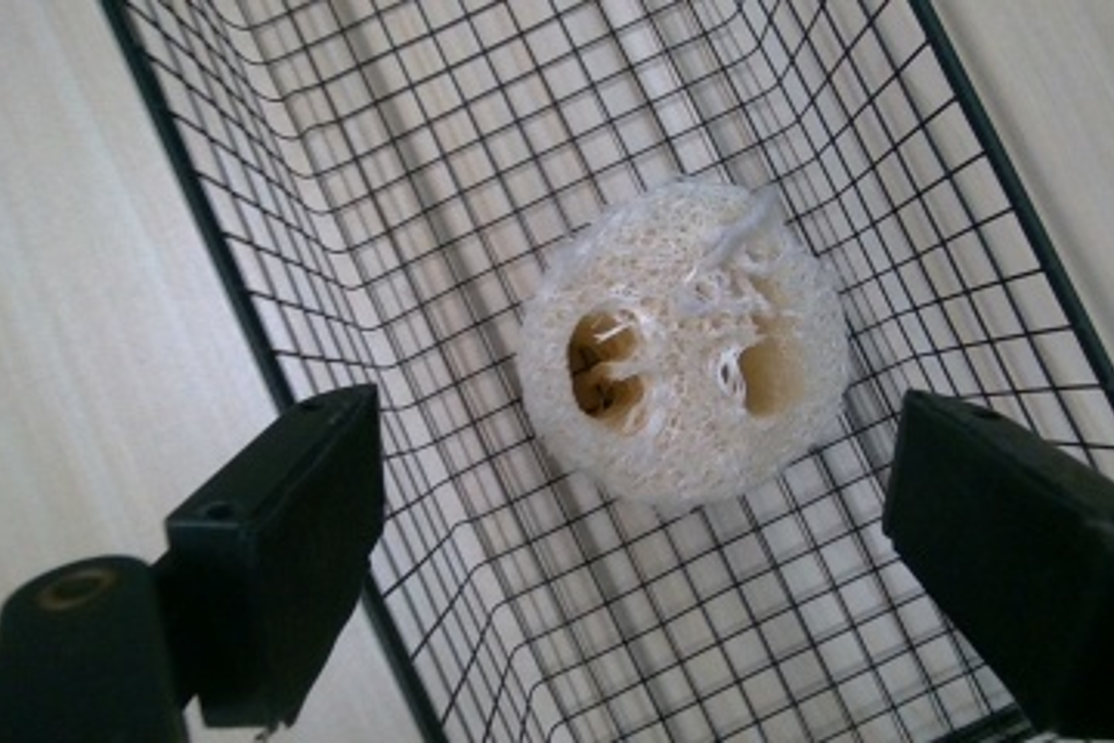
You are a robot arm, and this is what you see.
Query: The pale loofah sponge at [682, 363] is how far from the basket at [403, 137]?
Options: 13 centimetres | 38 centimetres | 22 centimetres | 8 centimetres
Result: 13 centimetres
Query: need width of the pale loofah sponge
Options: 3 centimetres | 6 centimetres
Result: 6 centimetres
